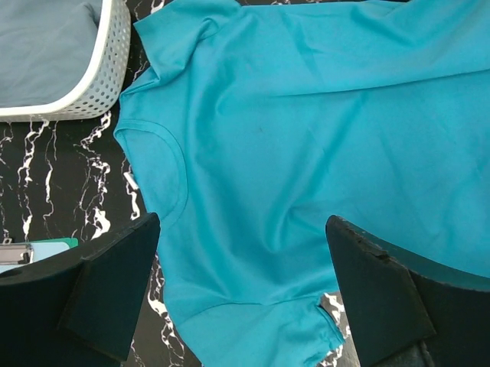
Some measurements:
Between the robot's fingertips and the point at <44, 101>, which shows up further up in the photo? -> The point at <44, 101>
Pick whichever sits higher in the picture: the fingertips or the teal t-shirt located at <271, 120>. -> The teal t-shirt located at <271, 120>
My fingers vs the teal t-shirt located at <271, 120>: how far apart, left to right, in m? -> right by 0.032
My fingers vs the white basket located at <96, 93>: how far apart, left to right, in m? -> left by 0.191
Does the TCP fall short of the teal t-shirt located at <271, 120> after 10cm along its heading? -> Yes
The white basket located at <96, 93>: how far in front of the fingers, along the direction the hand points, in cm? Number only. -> 25.2
